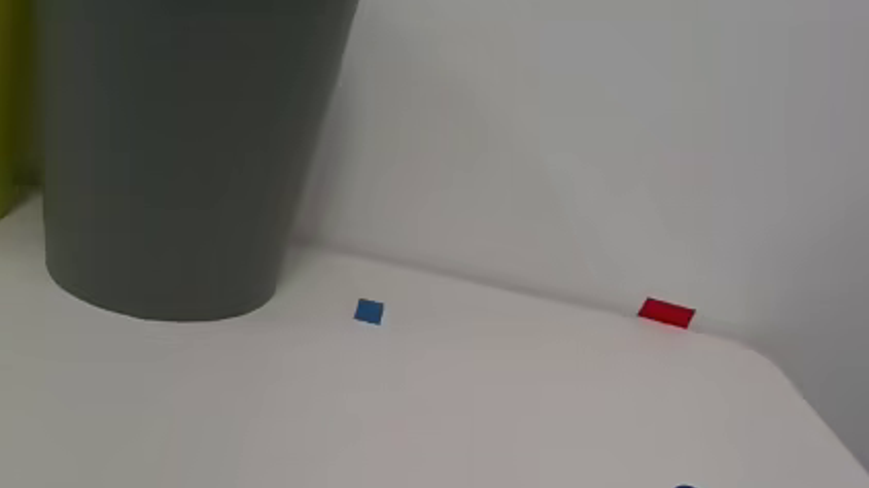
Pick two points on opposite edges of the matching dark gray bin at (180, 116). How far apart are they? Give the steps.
Real size ≈ 16.2 cm
Edges: (40, 95), (312, 153)
Size in the image = √((312 - 40)² + (153 - 95)²) = 278 px
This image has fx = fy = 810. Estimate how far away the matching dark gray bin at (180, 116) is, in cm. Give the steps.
Depth = focal length × real size / size in the image = 810 × 16.2 / 278 = 47.2 cm
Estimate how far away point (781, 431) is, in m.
0.544
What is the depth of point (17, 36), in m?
0.522
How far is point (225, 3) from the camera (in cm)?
41.0
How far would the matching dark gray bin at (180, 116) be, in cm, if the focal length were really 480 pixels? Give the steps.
Depth = focal length × real size / size in the image = 480 × 16.2 / 278 = 28.0 cm
